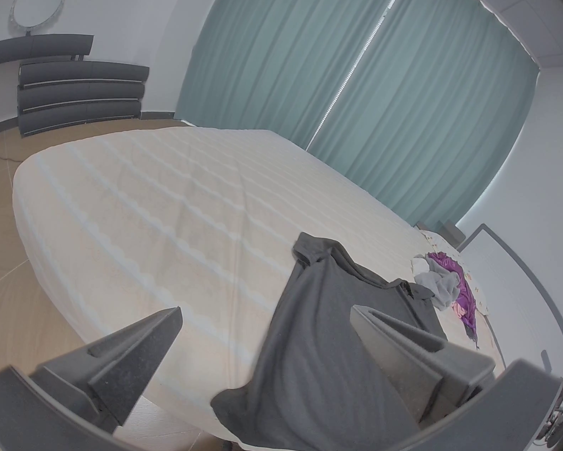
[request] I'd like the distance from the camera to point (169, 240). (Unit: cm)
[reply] 23.7 centimeters
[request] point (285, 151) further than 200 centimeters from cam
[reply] No
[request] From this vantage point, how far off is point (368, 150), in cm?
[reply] 148.3 centimeters
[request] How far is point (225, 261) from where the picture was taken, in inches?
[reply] 10.4 inches
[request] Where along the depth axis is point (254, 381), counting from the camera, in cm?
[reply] 14.5 centimeters
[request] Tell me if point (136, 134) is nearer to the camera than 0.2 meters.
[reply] No
